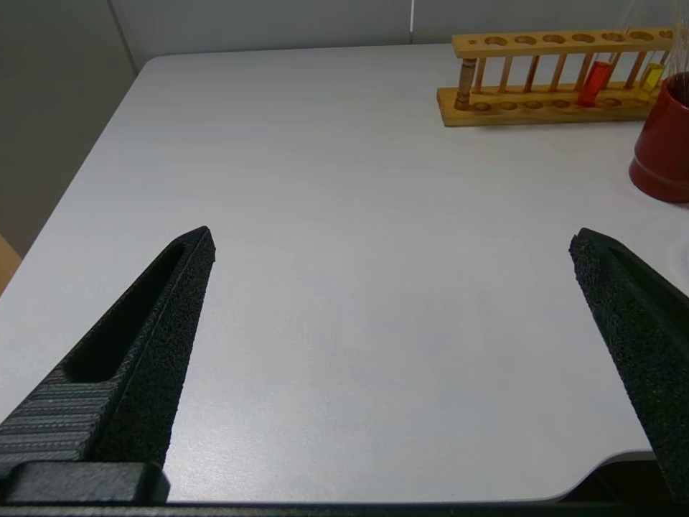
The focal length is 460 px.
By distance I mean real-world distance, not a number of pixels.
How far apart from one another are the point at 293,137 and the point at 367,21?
271mm

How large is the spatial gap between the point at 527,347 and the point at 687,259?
0.165 meters

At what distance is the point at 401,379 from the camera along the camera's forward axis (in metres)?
0.310

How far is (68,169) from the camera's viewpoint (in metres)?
0.837

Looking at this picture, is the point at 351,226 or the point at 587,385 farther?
the point at 351,226

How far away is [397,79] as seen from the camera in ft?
1.846

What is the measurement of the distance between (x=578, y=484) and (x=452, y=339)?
113 mm

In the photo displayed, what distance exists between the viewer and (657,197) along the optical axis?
0.407 m

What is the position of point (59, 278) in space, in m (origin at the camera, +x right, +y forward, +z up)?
(-0.235, 0.385, -0.017)

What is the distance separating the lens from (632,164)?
423mm

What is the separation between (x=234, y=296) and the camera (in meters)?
0.362

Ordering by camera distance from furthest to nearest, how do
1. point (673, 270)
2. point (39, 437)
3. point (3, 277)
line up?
point (3, 277) → point (673, 270) → point (39, 437)

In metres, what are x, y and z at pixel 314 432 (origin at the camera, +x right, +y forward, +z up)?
(-0.018, 0.290, -0.109)

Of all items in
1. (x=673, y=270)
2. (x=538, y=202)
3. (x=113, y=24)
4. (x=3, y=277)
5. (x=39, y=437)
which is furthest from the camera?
(x=3, y=277)

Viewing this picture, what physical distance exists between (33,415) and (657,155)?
0.465 meters

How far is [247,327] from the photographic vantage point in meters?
0.344

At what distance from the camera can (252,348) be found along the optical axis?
1.088 ft

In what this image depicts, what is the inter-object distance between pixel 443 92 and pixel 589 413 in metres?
0.376

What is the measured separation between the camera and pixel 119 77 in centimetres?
70.1

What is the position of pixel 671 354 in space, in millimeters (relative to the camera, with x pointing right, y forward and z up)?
(60, 83, -18)

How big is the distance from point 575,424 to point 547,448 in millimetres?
26

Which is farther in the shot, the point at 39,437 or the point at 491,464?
the point at 491,464

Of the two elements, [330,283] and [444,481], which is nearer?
[444,481]
